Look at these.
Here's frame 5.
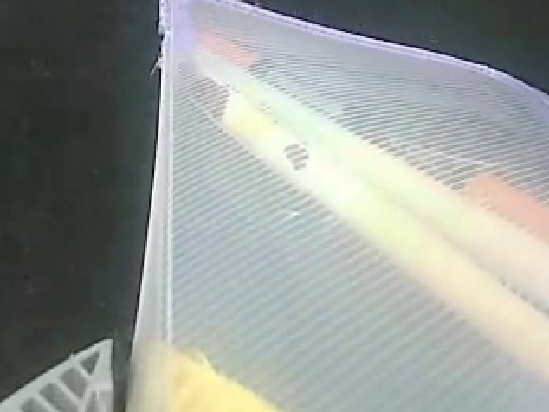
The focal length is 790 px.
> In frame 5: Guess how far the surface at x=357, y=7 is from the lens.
I'd estimate 266 mm.
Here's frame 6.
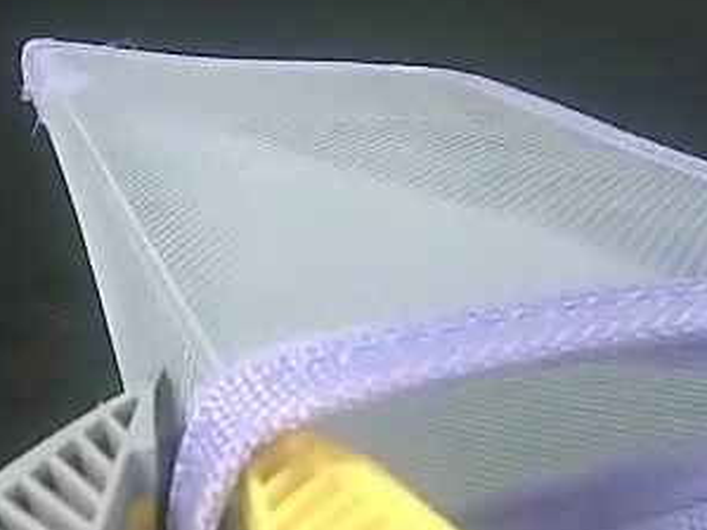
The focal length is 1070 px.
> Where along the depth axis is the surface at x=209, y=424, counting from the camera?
It's 117 mm away.
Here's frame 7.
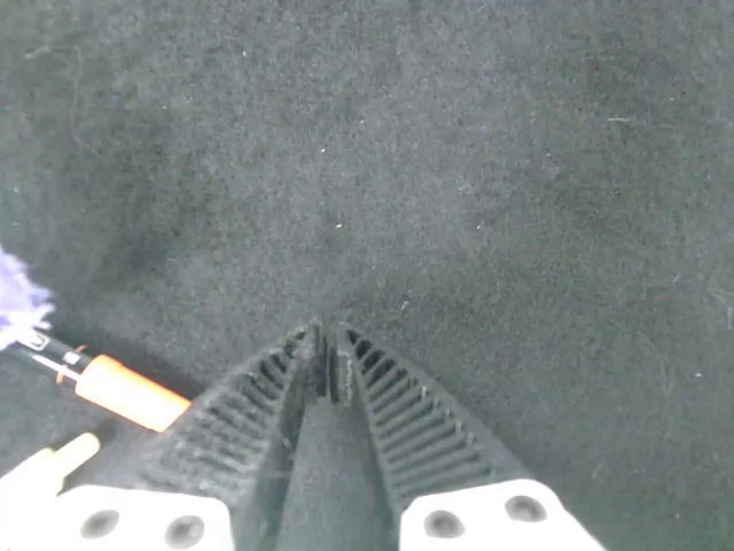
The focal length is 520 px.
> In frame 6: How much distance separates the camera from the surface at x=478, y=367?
It's 119 mm away.
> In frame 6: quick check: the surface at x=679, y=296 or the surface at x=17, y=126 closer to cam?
The surface at x=679, y=296 is closest.
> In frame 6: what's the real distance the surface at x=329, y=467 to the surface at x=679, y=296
Somewhere around 43 mm.
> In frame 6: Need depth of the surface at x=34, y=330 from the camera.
It's roughly 279 mm from the lens.
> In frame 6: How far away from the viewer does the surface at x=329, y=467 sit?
111 mm.
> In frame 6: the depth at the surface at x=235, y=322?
Around 136 mm.
